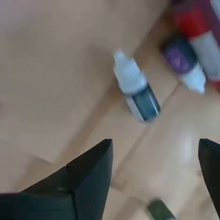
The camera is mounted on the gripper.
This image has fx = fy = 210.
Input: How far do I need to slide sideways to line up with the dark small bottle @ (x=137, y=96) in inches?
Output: 0.5 inches to the left
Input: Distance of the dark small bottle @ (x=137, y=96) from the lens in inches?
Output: about 5.2 inches
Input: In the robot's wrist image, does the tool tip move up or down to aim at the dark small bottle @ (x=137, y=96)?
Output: up
